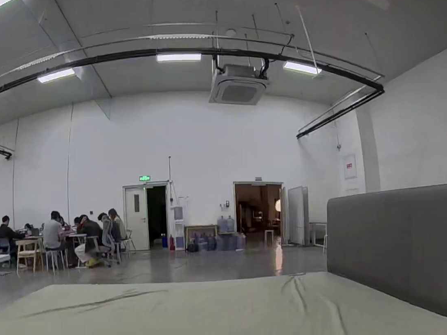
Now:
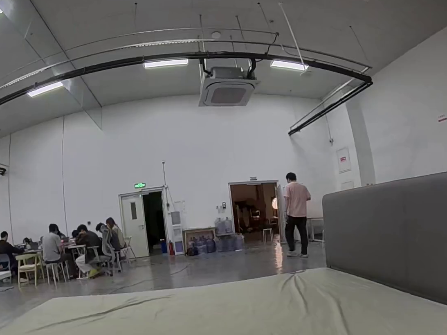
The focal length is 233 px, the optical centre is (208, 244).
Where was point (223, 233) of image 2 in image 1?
[225, 231]
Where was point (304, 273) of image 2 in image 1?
[304, 276]
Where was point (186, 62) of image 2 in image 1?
[199, 57]
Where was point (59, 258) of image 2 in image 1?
[59, 246]
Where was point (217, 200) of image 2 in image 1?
[220, 198]
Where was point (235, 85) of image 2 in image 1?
[247, 84]
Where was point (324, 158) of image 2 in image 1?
[331, 163]
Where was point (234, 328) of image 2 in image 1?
[232, 325]
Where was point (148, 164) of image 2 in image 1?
[154, 157]
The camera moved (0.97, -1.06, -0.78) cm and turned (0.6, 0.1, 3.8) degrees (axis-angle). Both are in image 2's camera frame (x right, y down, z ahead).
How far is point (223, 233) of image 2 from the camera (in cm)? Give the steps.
In image 1: (225, 231)
Lens distortion: small
With the camera's turn undone = (225, 231) rotated by (-0.6, -0.1, -3.8) degrees = (224, 232)
Shift in x = 224 − 223 = 1 px, too small to triangulate
Depth by eye ≈ 692.8 cm
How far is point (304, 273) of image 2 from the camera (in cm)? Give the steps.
In image 1: (304, 276)
Lens distortion: too large to triangulate
Depth by eye ≈ 143.0 cm
